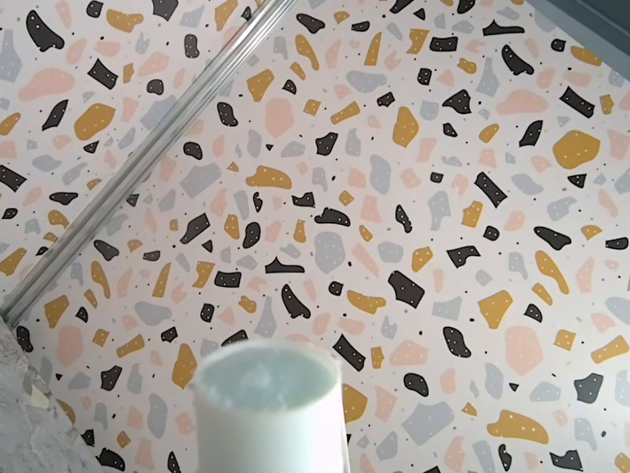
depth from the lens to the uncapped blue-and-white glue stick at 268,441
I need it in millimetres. Roughly 72 millimetres.
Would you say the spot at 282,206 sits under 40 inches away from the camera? Yep.
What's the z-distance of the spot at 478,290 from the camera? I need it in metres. Estimated at 0.739 metres.
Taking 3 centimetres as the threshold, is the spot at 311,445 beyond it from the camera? Yep.
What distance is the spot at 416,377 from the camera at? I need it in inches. Roughly 28.5 inches from the viewpoint.
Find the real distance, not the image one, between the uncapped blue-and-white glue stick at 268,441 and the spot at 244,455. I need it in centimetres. Somewhere around 0.4 centimetres.
